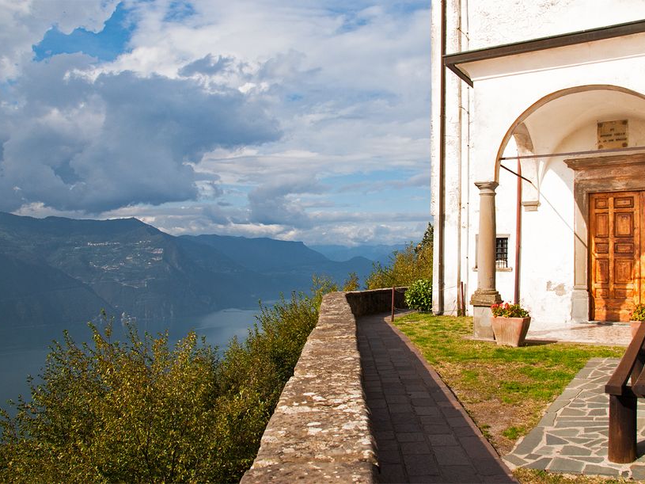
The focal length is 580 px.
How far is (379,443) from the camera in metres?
4.58

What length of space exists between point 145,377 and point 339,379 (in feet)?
12.0

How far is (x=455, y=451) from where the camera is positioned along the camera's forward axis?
175 inches

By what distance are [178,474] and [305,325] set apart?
23.6 feet

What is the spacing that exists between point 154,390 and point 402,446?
3514 millimetres

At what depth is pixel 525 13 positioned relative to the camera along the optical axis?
1171 centimetres

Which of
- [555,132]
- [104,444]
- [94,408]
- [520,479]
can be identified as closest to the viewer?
[520,479]

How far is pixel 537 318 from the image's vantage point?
1232cm

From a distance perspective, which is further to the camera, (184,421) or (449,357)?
(449,357)

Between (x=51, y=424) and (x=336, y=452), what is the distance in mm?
7142

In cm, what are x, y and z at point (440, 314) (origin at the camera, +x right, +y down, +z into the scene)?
(283, 172, 1385)

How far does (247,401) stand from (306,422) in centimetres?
345

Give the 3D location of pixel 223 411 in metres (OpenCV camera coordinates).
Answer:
(-1.08, 1.85, 6.39)

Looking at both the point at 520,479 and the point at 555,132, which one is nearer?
the point at 520,479

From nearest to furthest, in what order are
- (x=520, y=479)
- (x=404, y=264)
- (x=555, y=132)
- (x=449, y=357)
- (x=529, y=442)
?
(x=520, y=479) → (x=529, y=442) → (x=449, y=357) → (x=555, y=132) → (x=404, y=264)

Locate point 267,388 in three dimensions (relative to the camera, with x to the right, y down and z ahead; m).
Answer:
(-0.95, 2.51, 10.01)

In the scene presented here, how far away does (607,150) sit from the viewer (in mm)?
9757

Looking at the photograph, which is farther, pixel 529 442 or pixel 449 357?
pixel 449 357

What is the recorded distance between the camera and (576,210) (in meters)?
11.9

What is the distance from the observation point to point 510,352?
8.36 metres

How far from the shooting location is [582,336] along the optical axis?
9.85m

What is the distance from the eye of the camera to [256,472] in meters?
2.58

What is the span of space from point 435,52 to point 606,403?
1087cm
